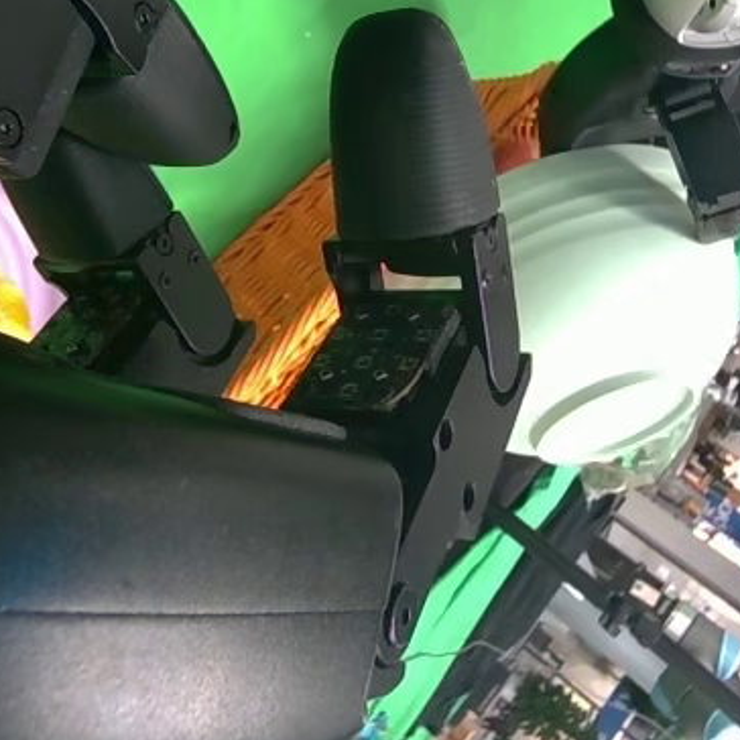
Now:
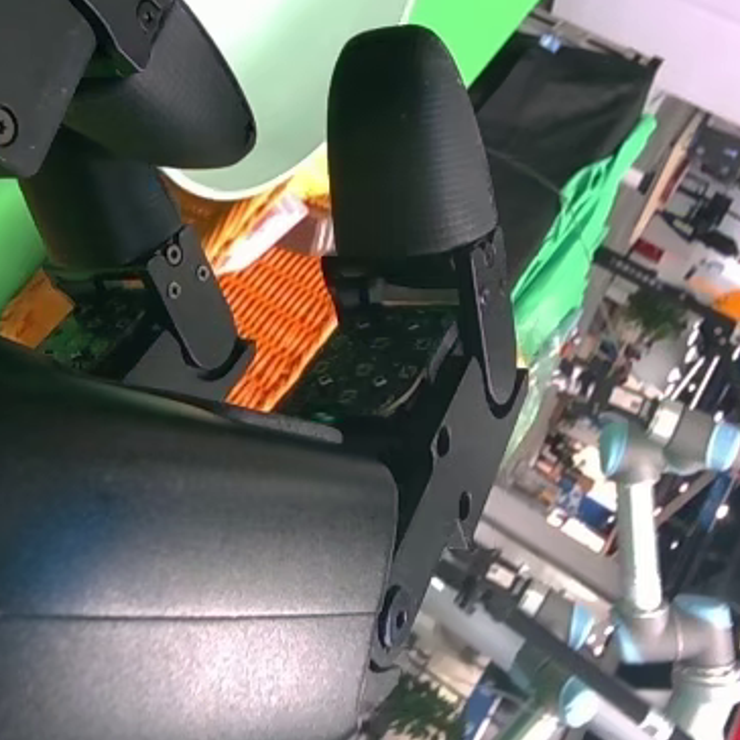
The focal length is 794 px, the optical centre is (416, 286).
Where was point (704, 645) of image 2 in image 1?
out of view
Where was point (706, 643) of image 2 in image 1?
out of view
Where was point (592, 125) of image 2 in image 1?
out of view
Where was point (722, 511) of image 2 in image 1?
out of view
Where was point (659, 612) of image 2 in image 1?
out of view
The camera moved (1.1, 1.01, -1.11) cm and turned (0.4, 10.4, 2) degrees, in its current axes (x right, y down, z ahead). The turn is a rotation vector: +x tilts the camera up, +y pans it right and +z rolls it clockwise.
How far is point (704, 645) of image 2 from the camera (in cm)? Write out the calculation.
Match in image 1: out of view, so can't triangulate
Depth by eye ≈ 164.2 cm
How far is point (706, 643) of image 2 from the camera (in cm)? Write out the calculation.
Match in image 1: out of view, so can't triangulate
Depth by eye ≈ 164.1 cm
